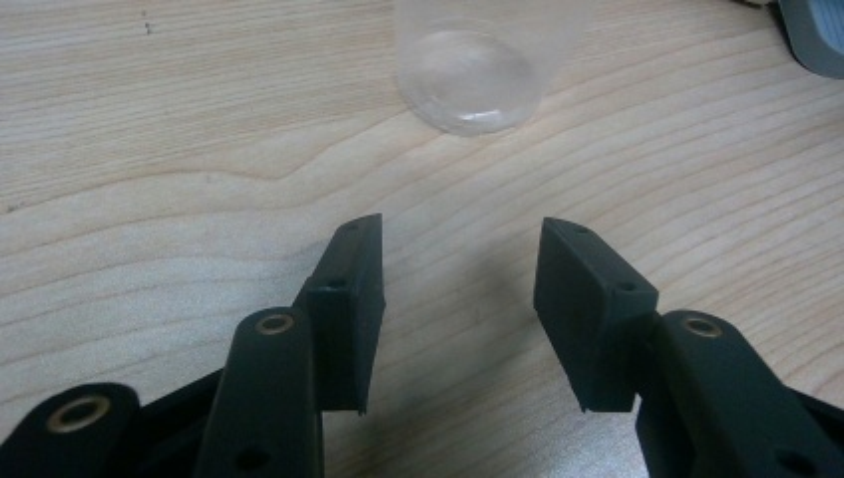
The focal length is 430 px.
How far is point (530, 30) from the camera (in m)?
0.161
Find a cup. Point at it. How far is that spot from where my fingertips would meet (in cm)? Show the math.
Where the fingertips would meet: pixel (458, 268), depth: about 11.4 cm
Cup: pixel (482, 48), depth: about 15.5 cm
Forward = object depth - fingertip depth = 15.5 - 11.4 = 4.1 cm
Right of the fingertips: about 1.2 cm
Down from the fingertips: about -7.6 cm
Distance = sqrt(forward^2 + right^2 + down^2) = sqrt(4.1^2 + 1.2^2 + (-7.6)^2) = 8.7 cm
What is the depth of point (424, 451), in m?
0.097
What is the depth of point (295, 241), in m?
0.116
